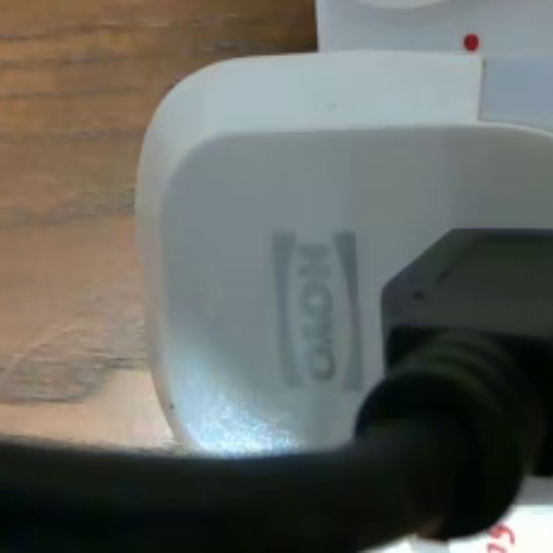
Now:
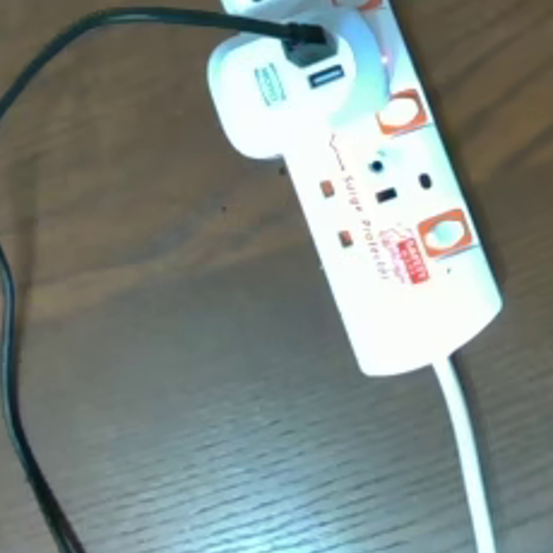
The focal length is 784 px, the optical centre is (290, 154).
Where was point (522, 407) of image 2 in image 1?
out of view
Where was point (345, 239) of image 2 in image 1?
out of view
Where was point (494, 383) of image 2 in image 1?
out of view
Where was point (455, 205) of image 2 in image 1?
out of view
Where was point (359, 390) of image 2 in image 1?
out of view
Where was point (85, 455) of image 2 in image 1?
out of view
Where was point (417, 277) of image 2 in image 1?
out of view
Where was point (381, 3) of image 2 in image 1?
out of view
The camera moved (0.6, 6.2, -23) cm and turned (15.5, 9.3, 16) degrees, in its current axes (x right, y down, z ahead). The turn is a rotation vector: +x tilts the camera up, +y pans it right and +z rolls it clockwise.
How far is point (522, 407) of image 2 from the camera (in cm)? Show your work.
Same point in image 1: out of view, so can't triangulate
Depth ≈ 33.8 cm
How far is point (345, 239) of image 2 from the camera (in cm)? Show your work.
Same point in image 1: out of view, so can't triangulate
Depth ≈ 32.8 cm
